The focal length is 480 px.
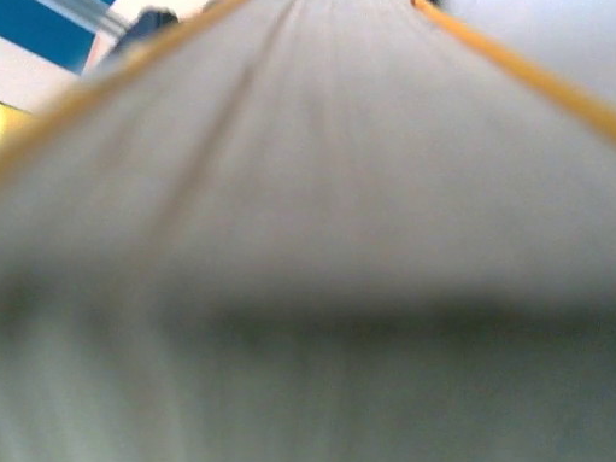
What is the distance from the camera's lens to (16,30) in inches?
30.37

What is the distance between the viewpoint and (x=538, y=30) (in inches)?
13.22

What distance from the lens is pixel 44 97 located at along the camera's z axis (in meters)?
0.800

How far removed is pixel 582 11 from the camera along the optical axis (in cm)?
31.6

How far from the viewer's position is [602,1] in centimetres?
30.8

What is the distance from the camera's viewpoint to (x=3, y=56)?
75.4 centimetres

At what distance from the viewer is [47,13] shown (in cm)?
81.0
